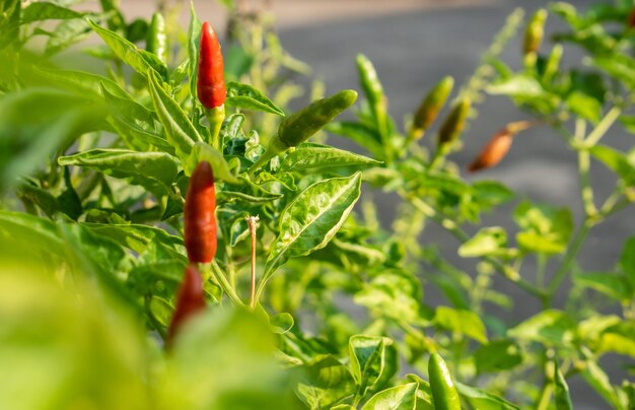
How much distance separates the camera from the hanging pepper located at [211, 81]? 42.9 centimeters
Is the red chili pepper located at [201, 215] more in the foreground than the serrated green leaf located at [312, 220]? yes
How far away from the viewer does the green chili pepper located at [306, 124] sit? 42.5 centimeters
